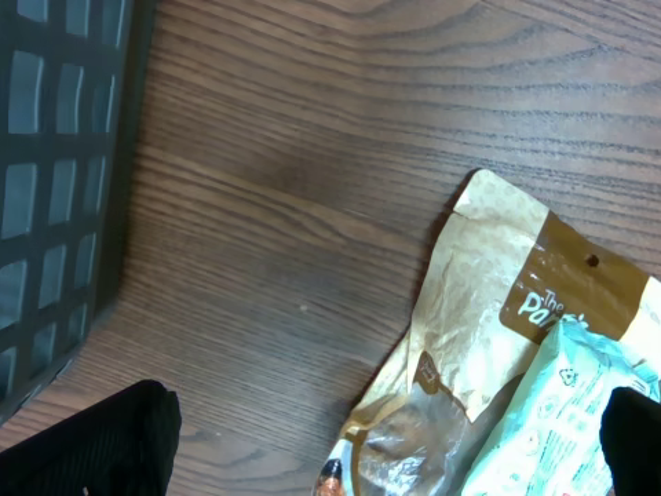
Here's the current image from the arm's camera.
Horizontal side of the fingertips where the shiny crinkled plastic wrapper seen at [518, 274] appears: right
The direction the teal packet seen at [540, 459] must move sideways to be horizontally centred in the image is left.
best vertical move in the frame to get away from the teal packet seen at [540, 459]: up
